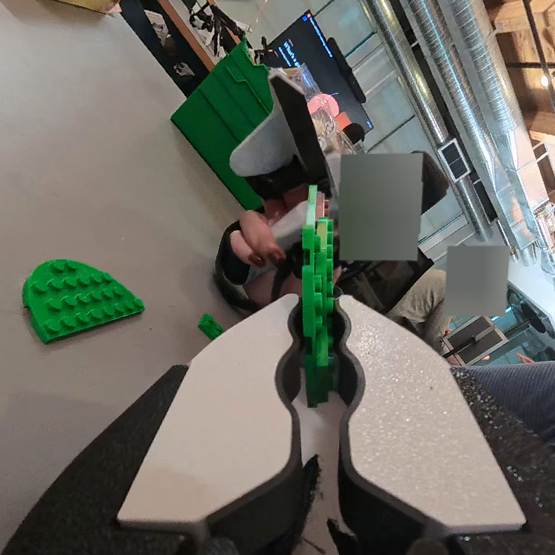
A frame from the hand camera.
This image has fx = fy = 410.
Looking through the camera, the green Lego plate assembly at <315, 263> is about 12.2 centimeters away.
In the depth comparison of the loose half-round green plate at <80, 300> and the small green brick at <209, 324>, the closer one is the loose half-round green plate.
The green bin at <222, 121> appears at a camera distance of 54.3 centimeters.
